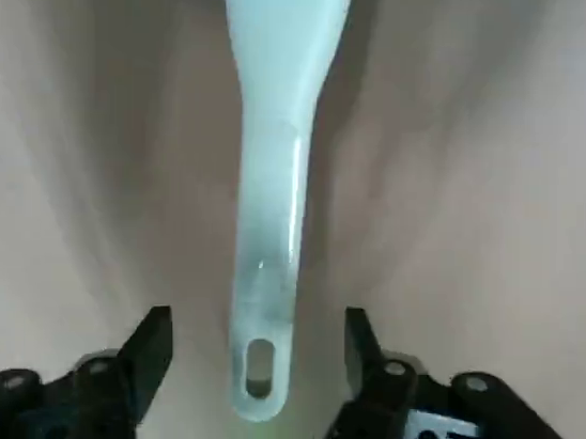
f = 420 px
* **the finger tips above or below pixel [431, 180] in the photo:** below
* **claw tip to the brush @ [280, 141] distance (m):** 0.07
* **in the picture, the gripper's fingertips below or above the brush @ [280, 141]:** below
